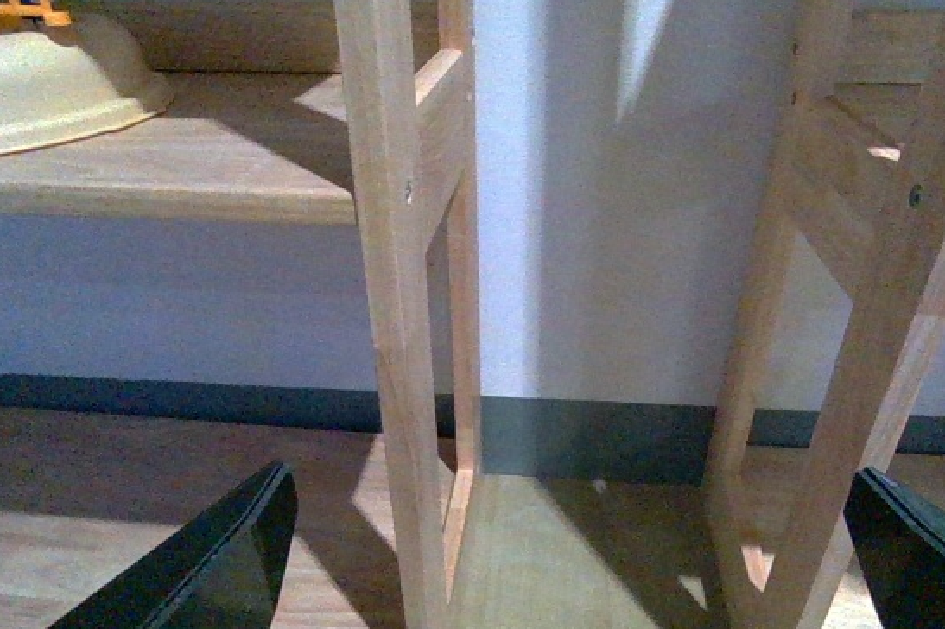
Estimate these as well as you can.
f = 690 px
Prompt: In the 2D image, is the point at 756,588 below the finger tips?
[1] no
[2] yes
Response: [2]

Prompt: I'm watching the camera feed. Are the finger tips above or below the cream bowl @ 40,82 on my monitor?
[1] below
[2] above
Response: [1]

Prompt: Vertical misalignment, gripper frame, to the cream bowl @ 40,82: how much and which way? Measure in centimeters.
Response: up: 0.7 centimeters

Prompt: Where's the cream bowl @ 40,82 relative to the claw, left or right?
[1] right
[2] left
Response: [2]

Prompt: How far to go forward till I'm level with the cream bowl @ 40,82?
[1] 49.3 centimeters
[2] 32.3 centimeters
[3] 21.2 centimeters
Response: [2]

